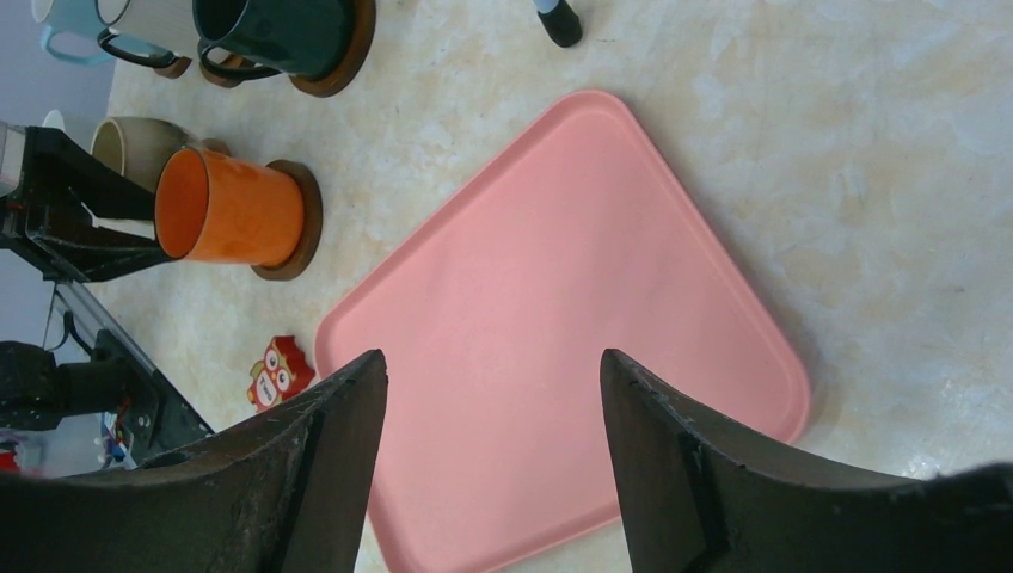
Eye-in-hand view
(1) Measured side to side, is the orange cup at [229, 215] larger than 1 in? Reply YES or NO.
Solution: YES
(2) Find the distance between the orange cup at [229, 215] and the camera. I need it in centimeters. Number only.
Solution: 38.2
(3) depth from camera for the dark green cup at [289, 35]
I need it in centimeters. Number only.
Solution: 38.1
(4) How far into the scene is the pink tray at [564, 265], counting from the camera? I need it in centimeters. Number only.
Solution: 31.0
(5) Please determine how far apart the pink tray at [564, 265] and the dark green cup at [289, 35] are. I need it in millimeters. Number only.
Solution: 272
